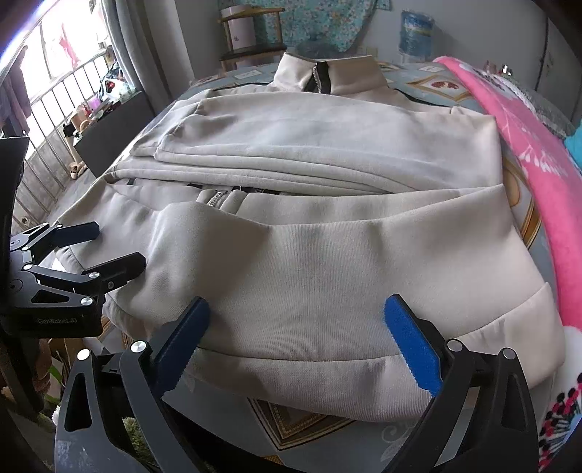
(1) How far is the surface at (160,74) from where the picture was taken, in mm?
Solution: ~1062mm
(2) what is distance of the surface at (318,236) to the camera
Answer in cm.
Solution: ~13cm
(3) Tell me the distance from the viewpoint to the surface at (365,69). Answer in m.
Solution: ~0.25m
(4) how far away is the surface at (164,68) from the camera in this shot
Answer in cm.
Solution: ~107cm
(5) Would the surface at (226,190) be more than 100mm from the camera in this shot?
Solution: yep
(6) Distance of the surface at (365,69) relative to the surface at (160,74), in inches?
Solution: ~65in
